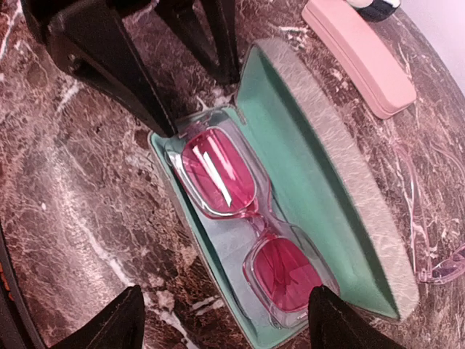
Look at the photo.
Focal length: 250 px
Query: What depth would a depth sensor at the camera report for the pink case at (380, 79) (centimeters)?
Result: 20.5 cm.
Query: What is the lateral distance, with direction, from the gripper tips to the pink case (centimeters)?
Result: 15.4 cm right.
